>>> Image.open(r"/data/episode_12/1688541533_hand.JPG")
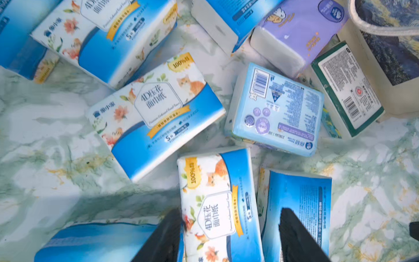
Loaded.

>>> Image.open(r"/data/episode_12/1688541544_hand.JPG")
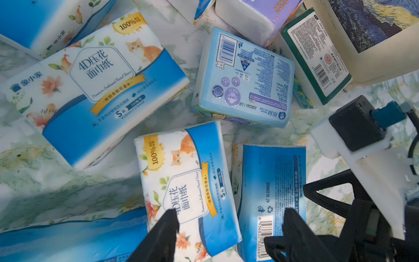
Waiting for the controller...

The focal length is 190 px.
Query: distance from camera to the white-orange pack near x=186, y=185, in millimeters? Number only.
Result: 212
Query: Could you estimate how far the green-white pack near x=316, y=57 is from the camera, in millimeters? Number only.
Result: 296
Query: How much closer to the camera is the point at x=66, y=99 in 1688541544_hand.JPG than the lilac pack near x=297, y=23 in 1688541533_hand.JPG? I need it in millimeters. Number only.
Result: 98
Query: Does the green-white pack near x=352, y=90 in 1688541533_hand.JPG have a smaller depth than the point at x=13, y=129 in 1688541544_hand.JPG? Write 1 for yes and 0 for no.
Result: 0
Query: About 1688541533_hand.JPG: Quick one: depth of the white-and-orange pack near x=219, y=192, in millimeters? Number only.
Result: 241
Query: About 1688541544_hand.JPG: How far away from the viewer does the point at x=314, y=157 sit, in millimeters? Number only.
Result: 359
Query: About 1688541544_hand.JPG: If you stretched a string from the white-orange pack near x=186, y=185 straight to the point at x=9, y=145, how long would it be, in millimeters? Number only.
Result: 186
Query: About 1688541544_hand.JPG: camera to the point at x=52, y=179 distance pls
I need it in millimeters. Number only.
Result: 234
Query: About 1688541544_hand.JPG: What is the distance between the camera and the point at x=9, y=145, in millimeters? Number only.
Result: 223
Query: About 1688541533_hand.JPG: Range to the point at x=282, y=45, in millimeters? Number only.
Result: 276
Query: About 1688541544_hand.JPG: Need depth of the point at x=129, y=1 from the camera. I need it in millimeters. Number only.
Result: 261
